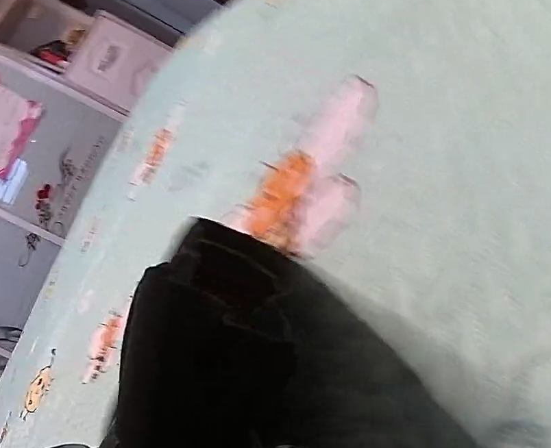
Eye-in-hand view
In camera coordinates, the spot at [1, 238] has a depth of 227.1 cm.
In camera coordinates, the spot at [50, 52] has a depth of 229.7 cm.
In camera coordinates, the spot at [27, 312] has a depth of 238.2 cm.
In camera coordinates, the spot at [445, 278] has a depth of 23.5 cm.
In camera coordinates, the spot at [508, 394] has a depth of 16.9 cm.
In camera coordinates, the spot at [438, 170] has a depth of 28.1 cm.
